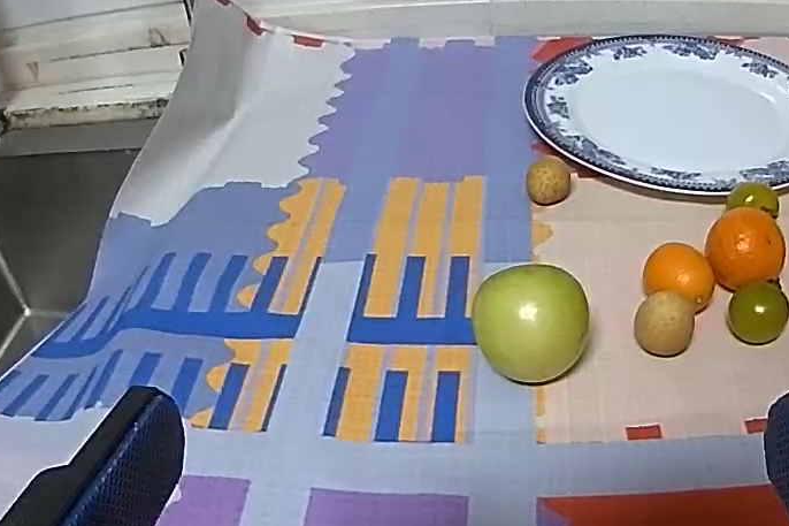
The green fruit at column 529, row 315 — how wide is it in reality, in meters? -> About 0.047 meters.
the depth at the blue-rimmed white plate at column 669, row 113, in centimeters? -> It's about 47.3 centimeters away.
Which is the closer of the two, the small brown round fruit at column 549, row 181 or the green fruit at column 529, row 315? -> Should be the green fruit.
